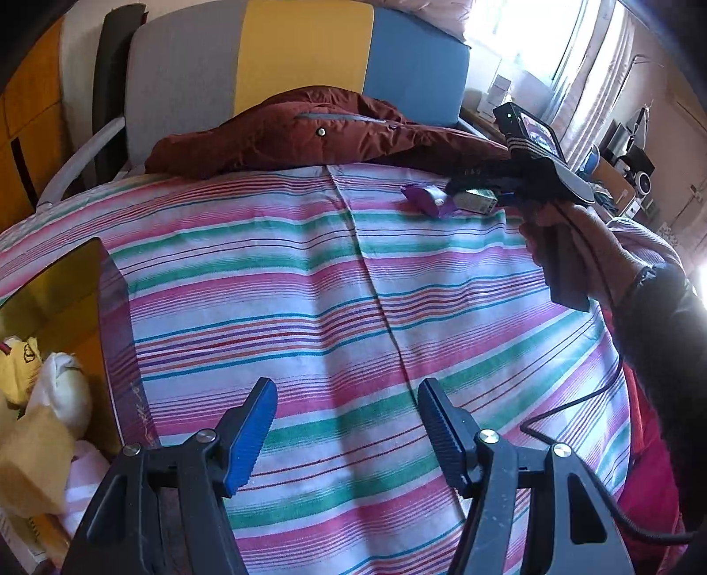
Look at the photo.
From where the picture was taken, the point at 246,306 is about 19cm away.
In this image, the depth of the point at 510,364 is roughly 21cm.
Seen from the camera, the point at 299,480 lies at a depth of 13cm.
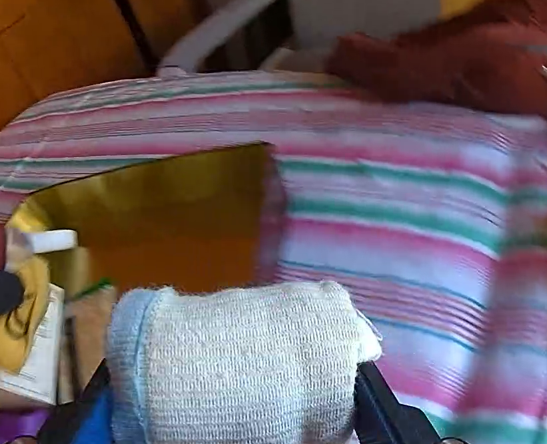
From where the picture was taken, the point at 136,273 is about 32cm away.
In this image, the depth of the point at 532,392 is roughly 18cm.
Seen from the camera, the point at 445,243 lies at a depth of 26cm.
